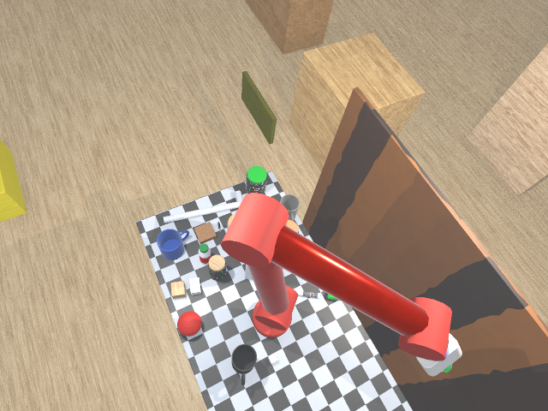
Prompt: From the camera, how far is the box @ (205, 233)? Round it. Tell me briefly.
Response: About 142 cm.

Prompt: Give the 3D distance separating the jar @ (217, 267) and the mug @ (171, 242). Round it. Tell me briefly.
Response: It's about 25 cm.

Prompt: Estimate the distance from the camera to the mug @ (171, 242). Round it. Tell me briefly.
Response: Approximately 141 cm.

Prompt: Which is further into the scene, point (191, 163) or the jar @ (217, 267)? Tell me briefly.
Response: Probably point (191, 163).

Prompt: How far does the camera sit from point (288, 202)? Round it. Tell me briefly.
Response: 150 cm.

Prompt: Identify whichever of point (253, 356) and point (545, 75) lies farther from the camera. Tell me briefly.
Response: Point (545, 75), by depth.

